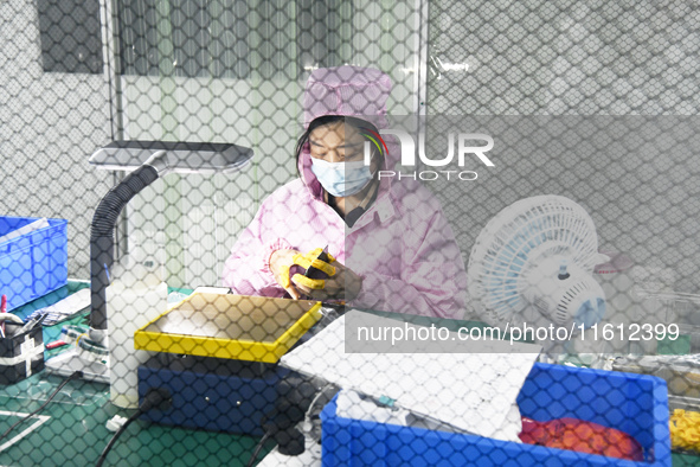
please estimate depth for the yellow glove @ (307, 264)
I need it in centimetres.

231.5 centimetres

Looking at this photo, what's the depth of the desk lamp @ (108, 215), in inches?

72.1 inches

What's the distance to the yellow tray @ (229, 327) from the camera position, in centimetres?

178.0 centimetres

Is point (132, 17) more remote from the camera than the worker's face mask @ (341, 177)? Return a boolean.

true

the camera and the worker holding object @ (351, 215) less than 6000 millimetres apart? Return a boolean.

true

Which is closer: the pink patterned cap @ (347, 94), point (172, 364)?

point (172, 364)

